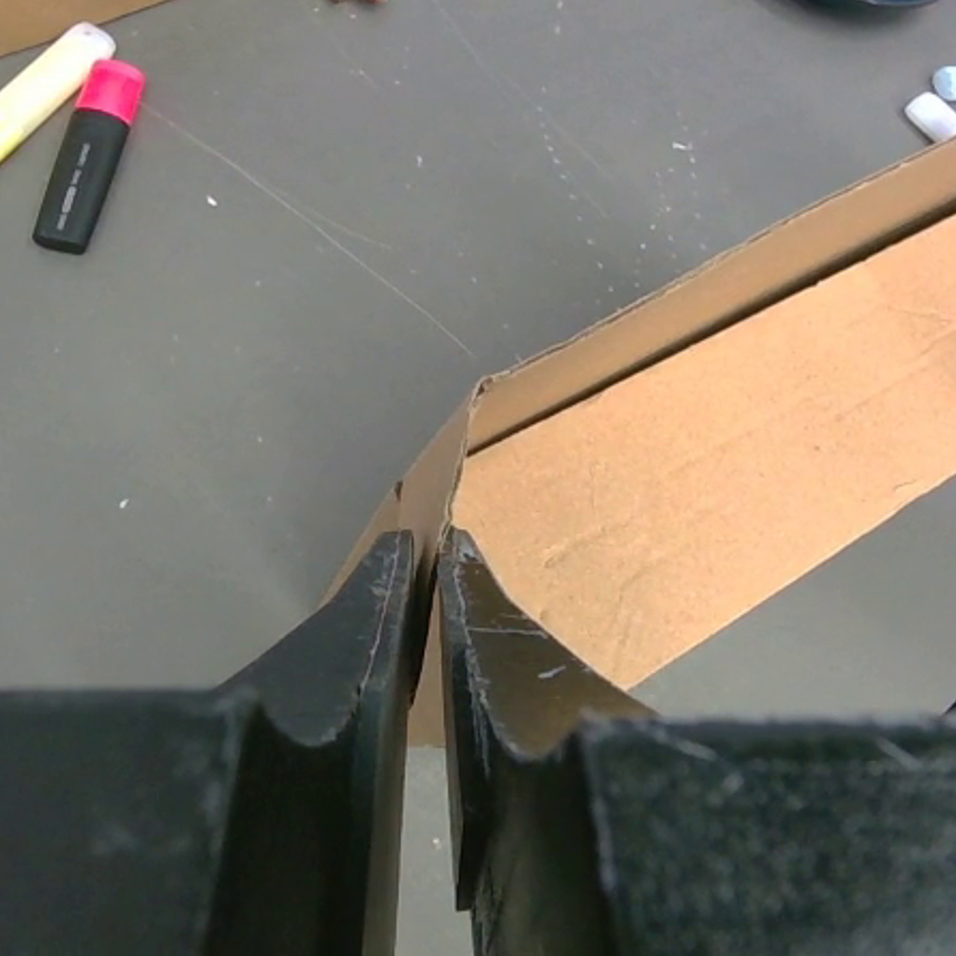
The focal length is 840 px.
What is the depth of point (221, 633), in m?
0.337
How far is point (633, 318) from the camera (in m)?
0.194
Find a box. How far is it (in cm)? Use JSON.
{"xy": [742, 386], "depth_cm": 20.3}
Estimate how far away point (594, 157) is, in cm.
47.4
